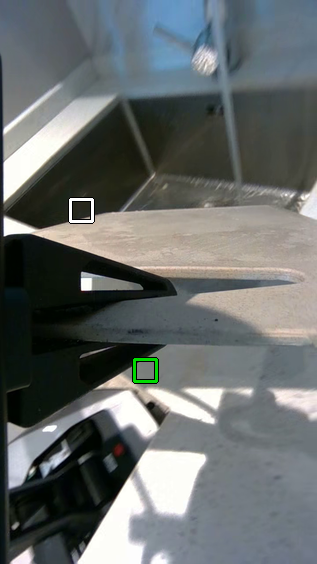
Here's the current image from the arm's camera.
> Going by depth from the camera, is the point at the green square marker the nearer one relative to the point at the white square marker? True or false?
True.
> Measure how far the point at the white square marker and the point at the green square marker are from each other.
55.6 centimeters.
